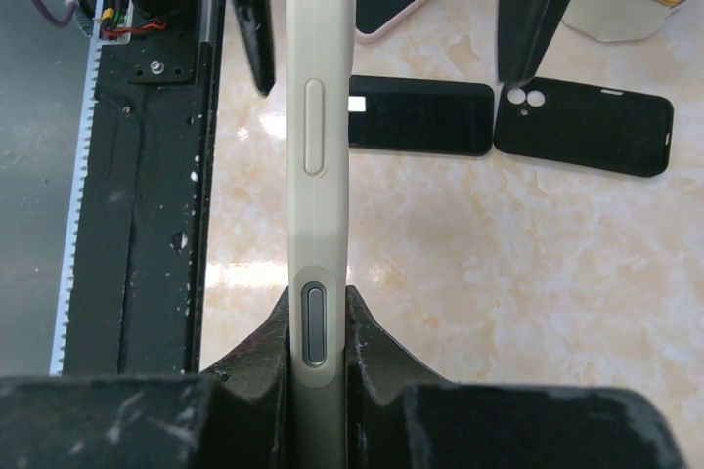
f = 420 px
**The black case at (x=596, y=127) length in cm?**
approx. 15.5 cm

